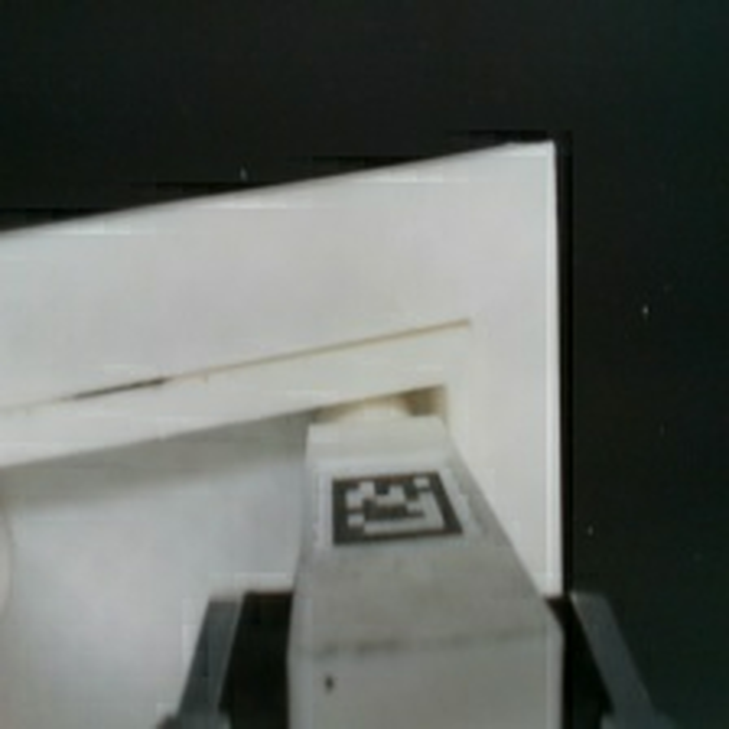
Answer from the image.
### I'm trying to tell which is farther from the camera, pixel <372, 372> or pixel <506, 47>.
pixel <506, 47>

